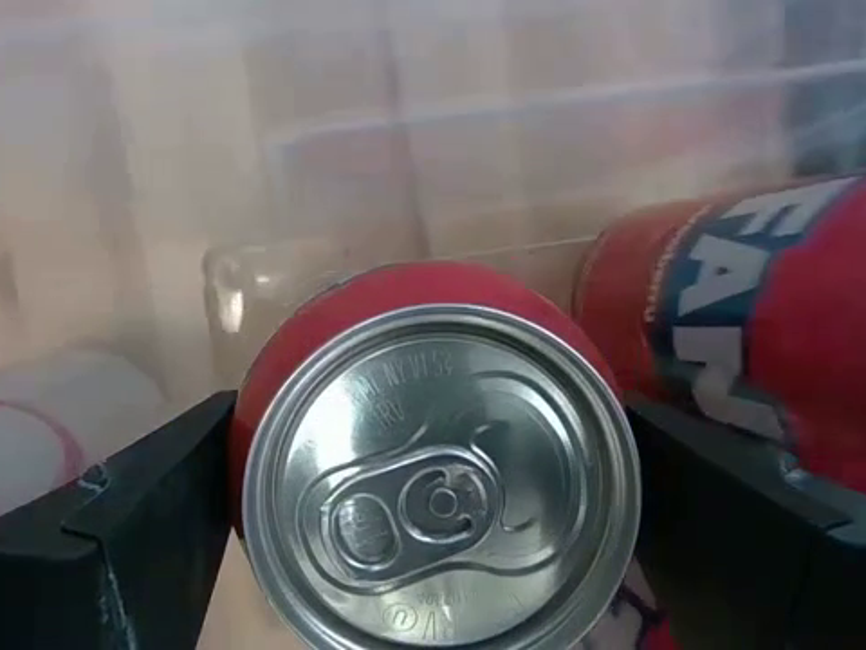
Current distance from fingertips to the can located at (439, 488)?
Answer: Something like 24 mm.
